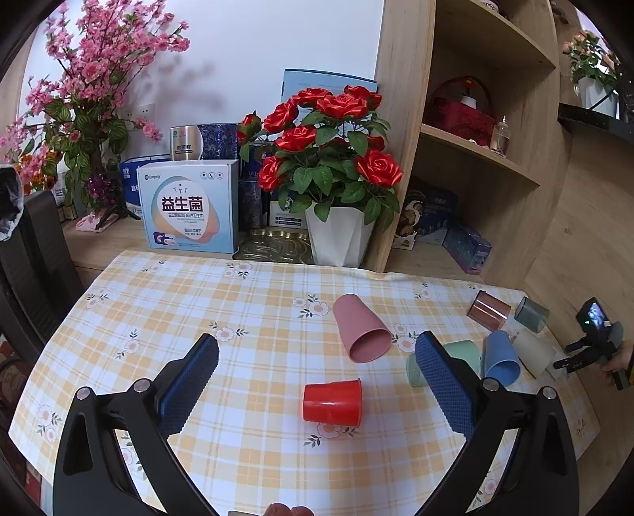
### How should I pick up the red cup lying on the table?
Grip it gently around its sides so it doesn't roll away or get squashed.

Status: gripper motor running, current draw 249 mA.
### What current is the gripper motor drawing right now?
The gripper motor is drawing 249 mA.

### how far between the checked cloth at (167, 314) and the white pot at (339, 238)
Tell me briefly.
Somewhere around 37.2 centimetres.

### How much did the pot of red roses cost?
The photo can't tell me that.

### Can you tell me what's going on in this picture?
Several colourful cups lie on their sides on a checked tablecloth between dark gripper jaws, with flowers, boxes and wooden shelves behind.

